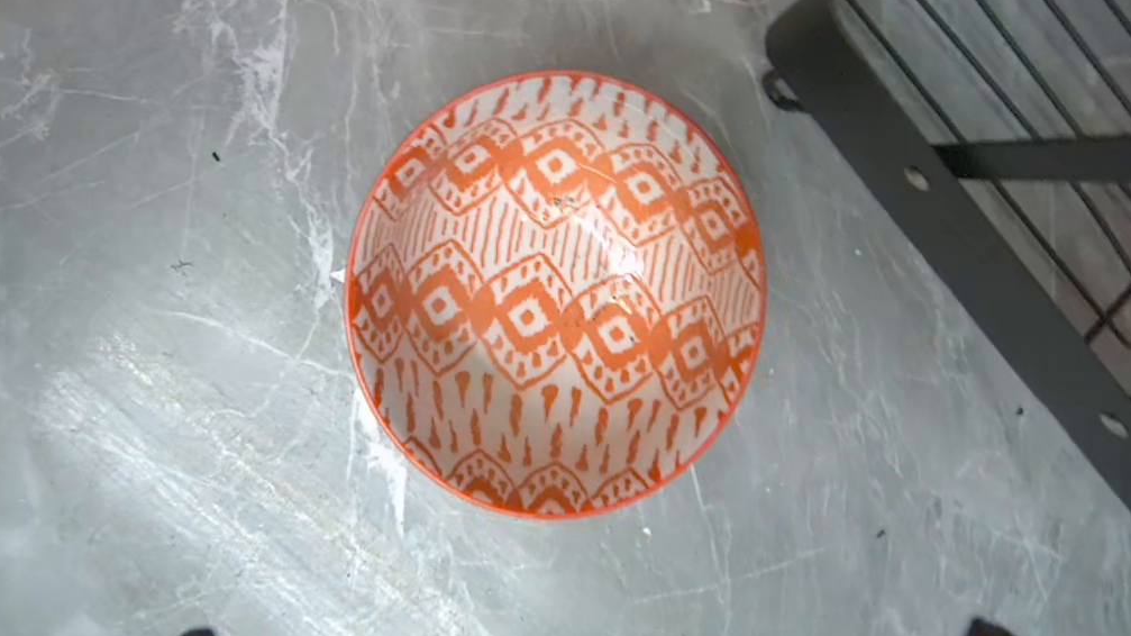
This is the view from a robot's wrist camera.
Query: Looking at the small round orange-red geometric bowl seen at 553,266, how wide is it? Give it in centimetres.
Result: 11.8
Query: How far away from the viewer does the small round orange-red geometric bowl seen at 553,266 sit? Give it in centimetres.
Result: 25.0
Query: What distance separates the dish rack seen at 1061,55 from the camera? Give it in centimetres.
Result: 28.3
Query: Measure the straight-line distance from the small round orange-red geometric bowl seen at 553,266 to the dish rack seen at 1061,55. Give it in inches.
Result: 8.1
